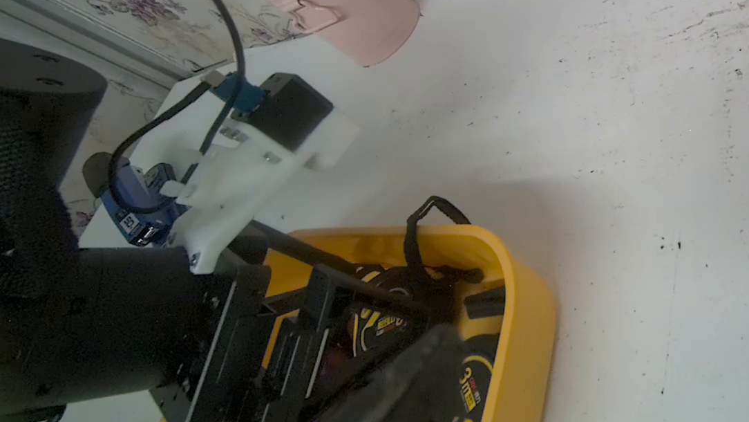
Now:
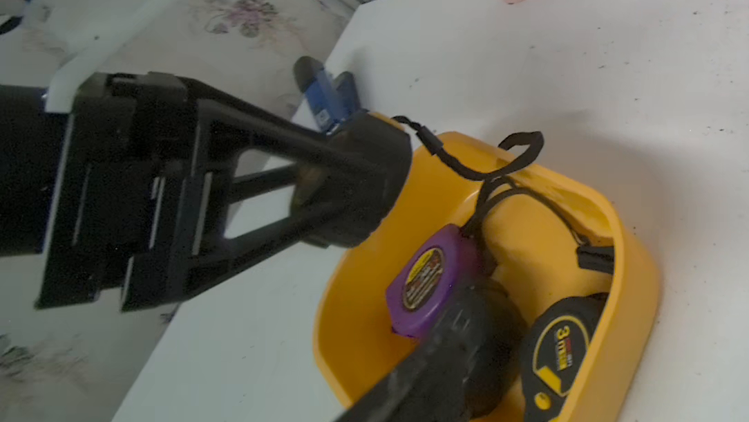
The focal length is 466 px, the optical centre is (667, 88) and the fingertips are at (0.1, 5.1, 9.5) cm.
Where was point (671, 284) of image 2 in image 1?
[559, 326]
